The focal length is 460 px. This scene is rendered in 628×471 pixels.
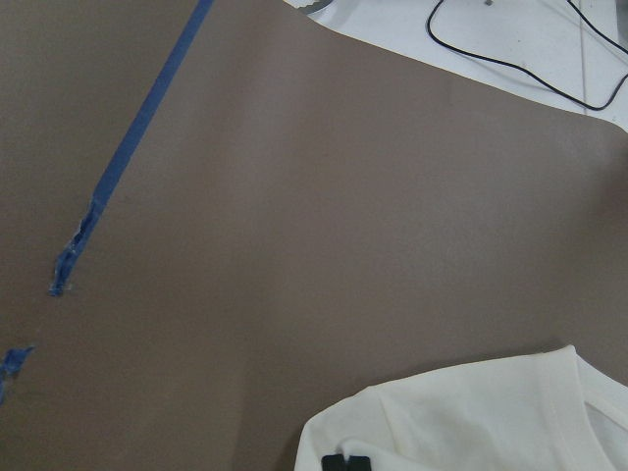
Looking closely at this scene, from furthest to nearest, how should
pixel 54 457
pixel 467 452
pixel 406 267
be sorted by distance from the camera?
pixel 406 267 → pixel 467 452 → pixel 54 457

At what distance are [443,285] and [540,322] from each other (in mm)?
68

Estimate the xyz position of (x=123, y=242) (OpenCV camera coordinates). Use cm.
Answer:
(-10.8, 0.3, 25.8)

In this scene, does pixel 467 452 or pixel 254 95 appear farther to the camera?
pixel 254 95

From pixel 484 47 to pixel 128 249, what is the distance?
19.45 inches

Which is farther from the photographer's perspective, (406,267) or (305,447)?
(406,267)

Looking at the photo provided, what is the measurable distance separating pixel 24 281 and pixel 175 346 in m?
0.086

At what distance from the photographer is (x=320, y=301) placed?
267 mm

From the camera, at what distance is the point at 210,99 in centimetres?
31.0

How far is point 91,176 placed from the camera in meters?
0.270

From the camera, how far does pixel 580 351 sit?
288mm

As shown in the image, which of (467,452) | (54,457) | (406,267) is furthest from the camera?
(406,267)

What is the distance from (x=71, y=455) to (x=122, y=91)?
8.51 inches

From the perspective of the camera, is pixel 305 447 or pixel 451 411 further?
pixel 451 411

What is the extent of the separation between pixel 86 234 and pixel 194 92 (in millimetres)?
120

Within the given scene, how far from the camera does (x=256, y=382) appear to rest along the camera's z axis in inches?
9.50

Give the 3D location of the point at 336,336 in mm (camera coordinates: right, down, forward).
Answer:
(12, 56, 260)

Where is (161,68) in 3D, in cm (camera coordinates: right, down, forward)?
(-10.5, -11.7, 31.2)

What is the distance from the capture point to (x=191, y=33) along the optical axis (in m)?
0.330

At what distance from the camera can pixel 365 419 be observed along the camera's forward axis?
24.3cm

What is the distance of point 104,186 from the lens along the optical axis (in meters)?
0.269

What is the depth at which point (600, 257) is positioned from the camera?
0.322m

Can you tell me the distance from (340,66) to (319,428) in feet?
0.835
